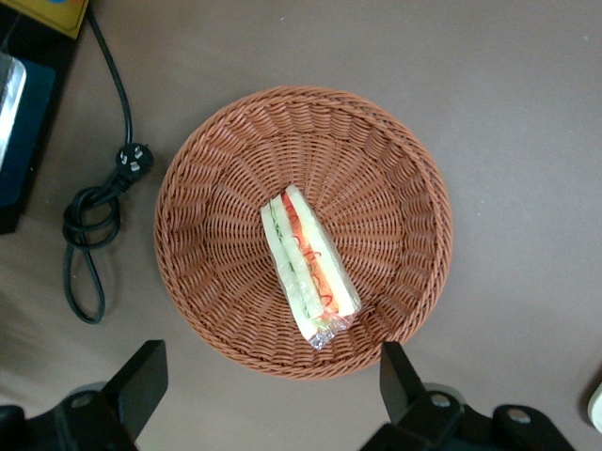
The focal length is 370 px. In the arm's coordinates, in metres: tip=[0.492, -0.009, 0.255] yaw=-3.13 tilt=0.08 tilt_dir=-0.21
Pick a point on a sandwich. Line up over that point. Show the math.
Sandwich: pixel (306, 264)
Where the gripper would land: (301, 263)
Offset right in the picture ≈ 0.004 m
Offset up in the picture ≈ -0.001 m
Picture right, in the arm's axes = (cos(yaw), sin(yaw)) = (cos(-3.13), sin(-3.13)) = (-1.000, -0.012)
Picture up, in the arm's axes = (-sin(yaw), cos(yaw)) = (0.012, -1.000)
Move = offset right * picture right + offset up * picture up = 0.004 * (-1.000, -0.012) + (-0.001) * (0.012, -1.000) = (-0.004, 0.001) m
Target = tip + move = (0.492, -0.009) + (-0.004, 0.001) = (0.488, -0.008) m
Distance to move = sqrt((-0.004)^2 + 0.001^2) = 0.004 m
Lined up already (within 0.02 m)? 0.004 < 0.02, so yes
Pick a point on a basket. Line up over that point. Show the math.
Basket: pixel (217, 236)
Where the gripper would land: (301, 263)
Offset right in the picture ≈ -0.099 m
Offset up in the picture ≈ 0.010 m
Picture right, in the arm's axes = (cos(yaw), sin(yaw)) = (cos(-3.13), sin(-3.13)) = (-1.000, -0.012)
Picture up, in the arm's axes = (-sin(yaw), cos(yaw)) = (0.012, -1.000)
Move = offset right * picture right + offset up * picture up = -0.099 * (-1.000, -0.012) + 0.010 * (0.012, -1.000) = (0.099, -0.009) m
Target = tip + move = (0.492, -0.009) + (0.099, -0.009) = (0.591, -0.018) m
Distance to move = sqrt(0.099^2 + (-0.009)^2) = 0.099 m
Lined up already (within 0.02 m)? 0.099 >= 0.02, so no
